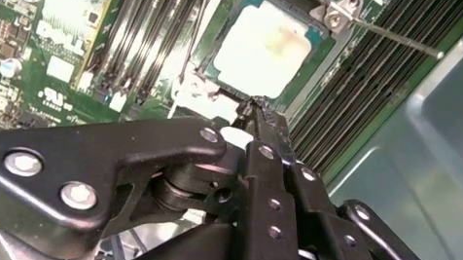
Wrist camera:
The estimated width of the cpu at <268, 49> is 4.4 centimetres.
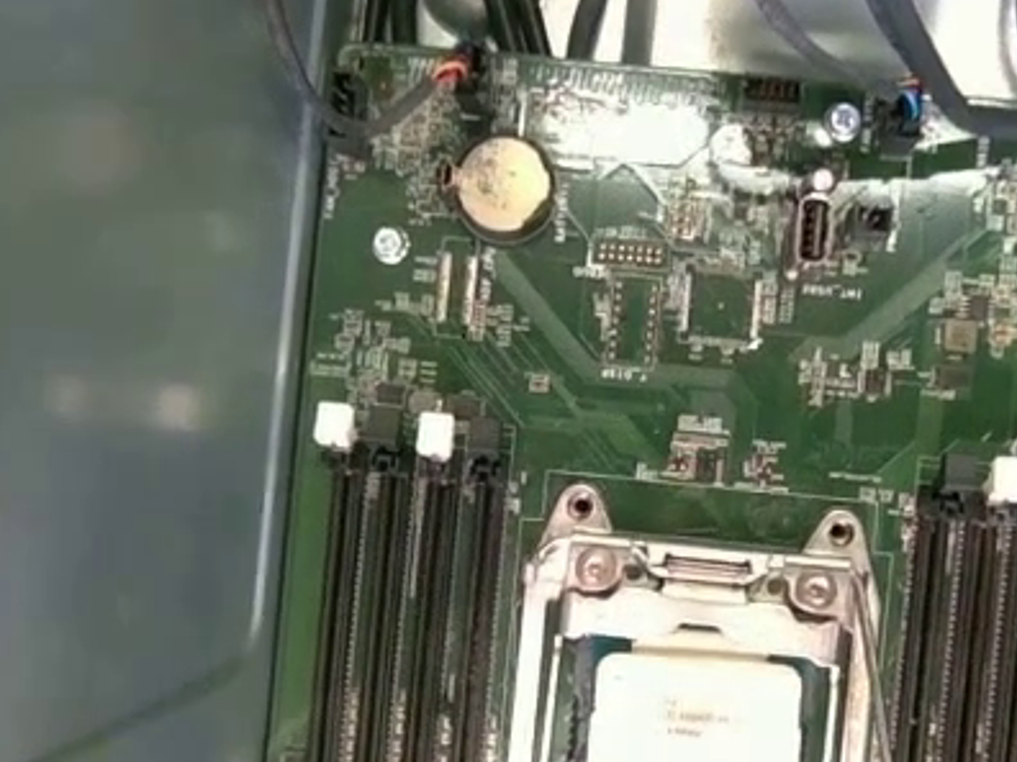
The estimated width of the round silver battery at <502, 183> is 2.2 centimetres.
